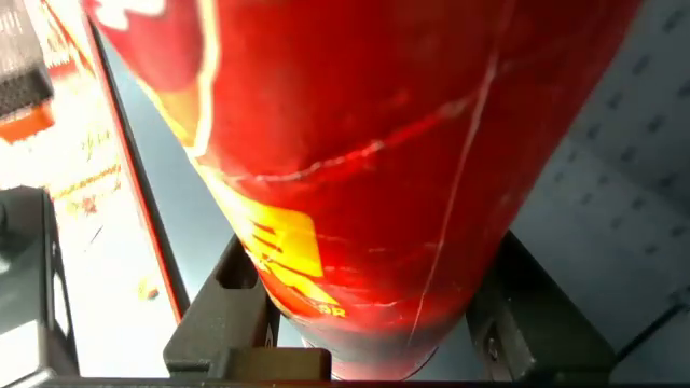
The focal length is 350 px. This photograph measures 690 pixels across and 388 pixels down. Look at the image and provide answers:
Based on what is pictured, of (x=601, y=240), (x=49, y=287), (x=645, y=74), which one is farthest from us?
(x=49, y=287)

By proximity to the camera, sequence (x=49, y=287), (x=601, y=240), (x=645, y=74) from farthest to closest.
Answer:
(x=49, y=287) > (x=601, y=240) > (x=645, y=74)

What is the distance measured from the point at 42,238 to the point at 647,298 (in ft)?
1.887

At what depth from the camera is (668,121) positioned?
0.694 feet

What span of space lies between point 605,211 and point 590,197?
1.4 centimetres

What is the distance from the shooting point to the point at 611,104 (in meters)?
0.233

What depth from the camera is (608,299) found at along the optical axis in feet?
0.811

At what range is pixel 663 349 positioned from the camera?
22.7 cm

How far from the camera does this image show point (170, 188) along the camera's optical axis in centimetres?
33.3

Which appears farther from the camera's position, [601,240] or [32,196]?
[32,196]

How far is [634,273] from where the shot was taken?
0.257 metres

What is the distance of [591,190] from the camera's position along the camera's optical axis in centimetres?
27.0

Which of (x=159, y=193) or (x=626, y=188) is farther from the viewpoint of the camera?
(x=159, y=193)

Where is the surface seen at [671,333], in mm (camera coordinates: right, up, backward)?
(214, -90, -233)

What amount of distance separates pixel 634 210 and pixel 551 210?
5.4cm

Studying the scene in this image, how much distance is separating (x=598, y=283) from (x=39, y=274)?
1.710ft

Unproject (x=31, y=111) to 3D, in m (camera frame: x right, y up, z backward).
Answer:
(-0.532, 0.145, -0.596)

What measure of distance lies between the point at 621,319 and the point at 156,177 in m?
0.396

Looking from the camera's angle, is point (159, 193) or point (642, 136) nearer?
point (642, 136)

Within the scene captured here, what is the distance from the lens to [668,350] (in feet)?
0.745

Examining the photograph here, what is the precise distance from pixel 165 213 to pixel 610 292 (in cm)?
35.6

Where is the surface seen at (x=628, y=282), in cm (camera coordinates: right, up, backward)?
(20.3, -6.2, -25.3)

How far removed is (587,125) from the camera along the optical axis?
25.3 cm
